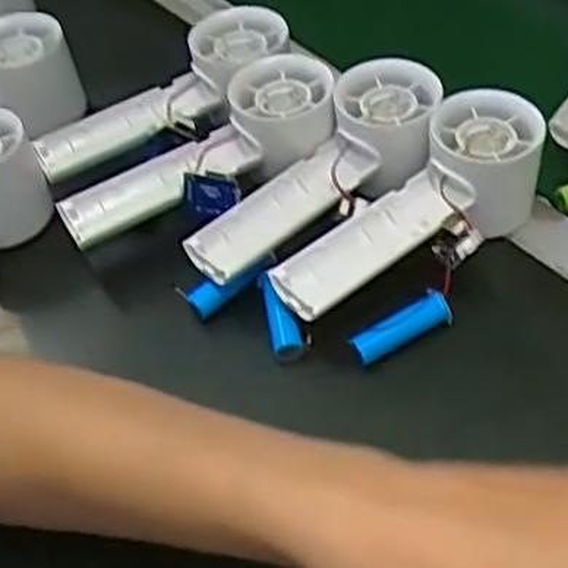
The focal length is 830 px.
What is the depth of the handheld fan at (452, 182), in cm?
41.3
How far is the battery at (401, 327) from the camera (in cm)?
39.2
